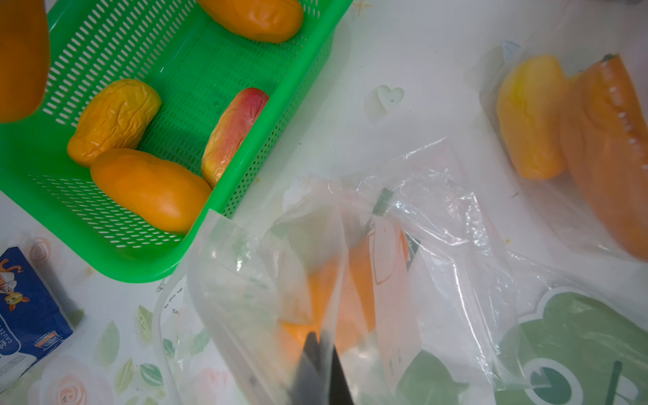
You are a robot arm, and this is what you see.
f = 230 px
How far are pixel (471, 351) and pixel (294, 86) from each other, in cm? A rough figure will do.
30 cm or so.
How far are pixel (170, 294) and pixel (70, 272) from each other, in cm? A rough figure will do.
14 cm or so.
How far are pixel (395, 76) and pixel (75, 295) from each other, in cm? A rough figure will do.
48 cm or so.
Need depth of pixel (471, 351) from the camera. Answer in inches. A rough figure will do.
The camera is 9 in from pixel (471, 351).
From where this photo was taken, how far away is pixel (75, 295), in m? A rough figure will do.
Approximately 0.28 m.
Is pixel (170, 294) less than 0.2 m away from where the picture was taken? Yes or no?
no
